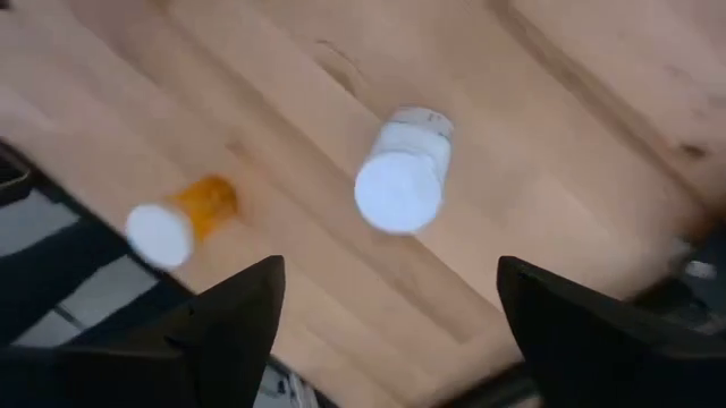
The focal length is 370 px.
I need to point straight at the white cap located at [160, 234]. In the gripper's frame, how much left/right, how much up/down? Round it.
Left 13 cm and down 4 cm.
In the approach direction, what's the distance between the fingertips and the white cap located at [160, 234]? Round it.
About 11 cm.
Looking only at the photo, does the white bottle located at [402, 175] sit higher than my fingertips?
Yes.
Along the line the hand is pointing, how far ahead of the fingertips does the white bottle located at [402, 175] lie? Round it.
About 5 cm.
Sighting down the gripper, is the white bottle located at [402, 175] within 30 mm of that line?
Yes.
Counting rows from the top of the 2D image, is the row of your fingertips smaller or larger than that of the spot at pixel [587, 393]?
Smaller.
